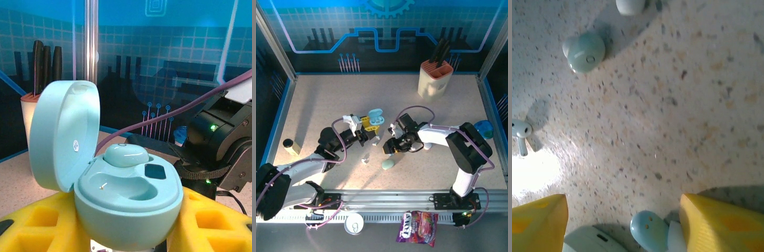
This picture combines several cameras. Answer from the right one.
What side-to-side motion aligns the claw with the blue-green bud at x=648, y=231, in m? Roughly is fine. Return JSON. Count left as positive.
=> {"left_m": -0.01}
